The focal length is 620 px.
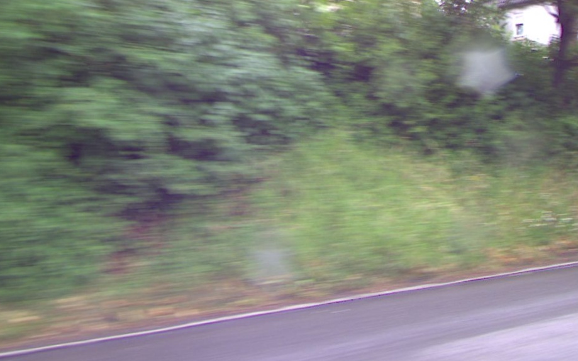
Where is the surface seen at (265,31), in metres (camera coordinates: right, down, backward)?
(-0.37, -2.17, -9.23)

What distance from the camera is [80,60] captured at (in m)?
6.80

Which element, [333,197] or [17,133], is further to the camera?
[333,197]

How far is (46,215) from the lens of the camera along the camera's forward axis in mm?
5642

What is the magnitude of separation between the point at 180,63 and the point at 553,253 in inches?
215

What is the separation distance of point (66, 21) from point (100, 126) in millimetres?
1202

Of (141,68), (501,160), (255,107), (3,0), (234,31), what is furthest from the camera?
(501,160)

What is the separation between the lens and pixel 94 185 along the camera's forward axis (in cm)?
663

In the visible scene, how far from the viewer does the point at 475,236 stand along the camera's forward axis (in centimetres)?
807

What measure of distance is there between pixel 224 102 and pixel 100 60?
1.45 metres

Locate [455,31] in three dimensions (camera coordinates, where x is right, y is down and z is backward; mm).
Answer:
(3185, -2751, -11714)

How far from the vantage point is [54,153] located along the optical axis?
5856mm

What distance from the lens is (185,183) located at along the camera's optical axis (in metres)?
6.36

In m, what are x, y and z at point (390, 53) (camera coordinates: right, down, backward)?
(1.68, -2.03, -10.12)

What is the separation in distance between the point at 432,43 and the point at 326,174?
3.31 metres

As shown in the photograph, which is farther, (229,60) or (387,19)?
(387,19)

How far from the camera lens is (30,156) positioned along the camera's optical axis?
5634mm

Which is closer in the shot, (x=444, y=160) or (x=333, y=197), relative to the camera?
(x=333, y=197)

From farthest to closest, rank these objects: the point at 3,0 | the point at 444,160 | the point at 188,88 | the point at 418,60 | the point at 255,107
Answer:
the point at 444,160 > the point at 418,60 > the point at 255,107 > the point at 188,88 > the point at 3,0

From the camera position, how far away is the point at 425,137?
1048 centimetres

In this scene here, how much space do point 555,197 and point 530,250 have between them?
198cm

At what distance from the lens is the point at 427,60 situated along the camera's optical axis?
35.4 feet

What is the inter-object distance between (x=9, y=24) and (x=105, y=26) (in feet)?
3.43
